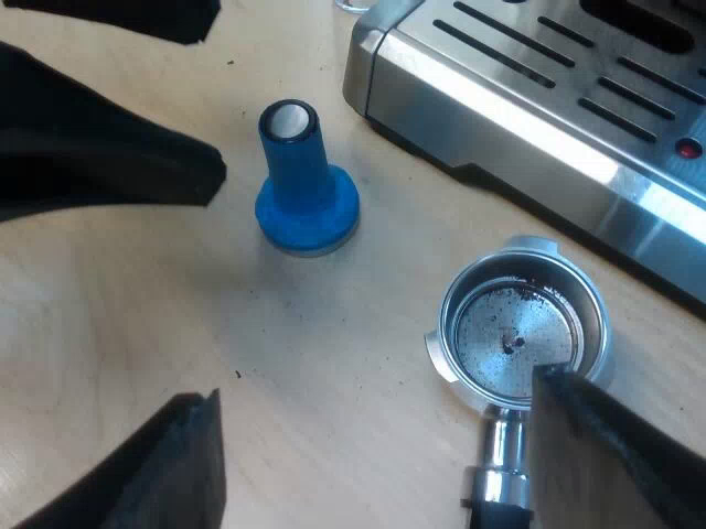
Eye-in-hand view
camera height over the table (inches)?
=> 11.1
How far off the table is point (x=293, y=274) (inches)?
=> 0.0
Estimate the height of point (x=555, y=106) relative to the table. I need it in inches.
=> 2.2
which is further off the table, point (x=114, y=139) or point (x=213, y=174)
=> point (x=114, y=139)
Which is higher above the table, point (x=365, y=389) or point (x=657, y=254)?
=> point (x=657, y=254)
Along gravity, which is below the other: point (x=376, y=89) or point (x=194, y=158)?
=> point (x=376, y=89)
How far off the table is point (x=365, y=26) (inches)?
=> 2.1
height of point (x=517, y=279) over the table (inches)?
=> 2.2
